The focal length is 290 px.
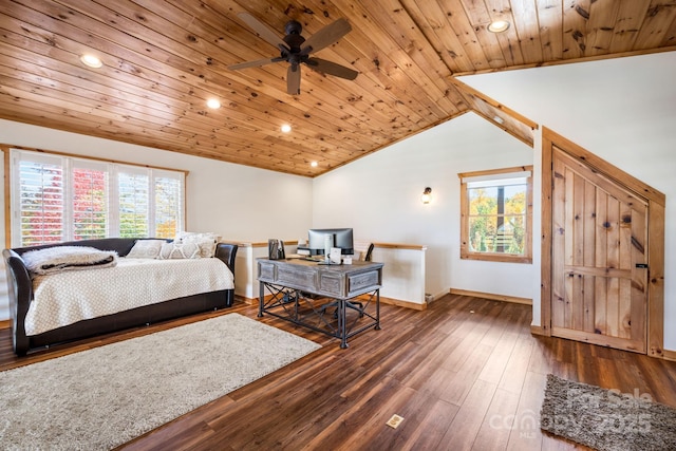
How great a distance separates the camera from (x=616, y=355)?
2818mm

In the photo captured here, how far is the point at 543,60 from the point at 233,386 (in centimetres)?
441

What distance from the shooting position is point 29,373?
236 centimetres

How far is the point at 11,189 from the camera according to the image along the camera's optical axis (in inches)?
135

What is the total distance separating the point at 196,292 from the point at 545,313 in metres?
4.27

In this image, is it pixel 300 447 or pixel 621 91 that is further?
pixel 621 91

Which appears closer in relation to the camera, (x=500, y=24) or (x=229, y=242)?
(x=500, y=24)

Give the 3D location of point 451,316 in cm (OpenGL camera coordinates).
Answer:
(154, -123, -400)

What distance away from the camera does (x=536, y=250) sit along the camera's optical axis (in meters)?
3.43

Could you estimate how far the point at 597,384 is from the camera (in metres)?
2.28

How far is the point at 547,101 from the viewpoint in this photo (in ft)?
10.7

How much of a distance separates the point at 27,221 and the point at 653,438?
5.98 metres

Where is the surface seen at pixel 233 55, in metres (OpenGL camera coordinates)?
(-1.05, 1.72, -2.98)

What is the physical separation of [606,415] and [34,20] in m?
5.00

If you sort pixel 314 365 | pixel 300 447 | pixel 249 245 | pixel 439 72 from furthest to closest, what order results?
pixel 249 245, pixel 439 72, pixel 314 365, pixel 300 447

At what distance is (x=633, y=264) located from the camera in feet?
9.45

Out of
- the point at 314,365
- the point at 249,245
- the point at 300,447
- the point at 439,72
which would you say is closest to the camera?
the point at 300,447

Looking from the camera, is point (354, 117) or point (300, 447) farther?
point (354, 117)

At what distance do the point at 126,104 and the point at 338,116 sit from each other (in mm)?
2751

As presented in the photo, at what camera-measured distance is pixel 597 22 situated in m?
2.54

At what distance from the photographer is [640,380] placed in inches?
92.4

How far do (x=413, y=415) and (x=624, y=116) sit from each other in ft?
11.3

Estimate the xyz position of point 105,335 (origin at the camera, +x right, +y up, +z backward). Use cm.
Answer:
(-254, -120, -321)
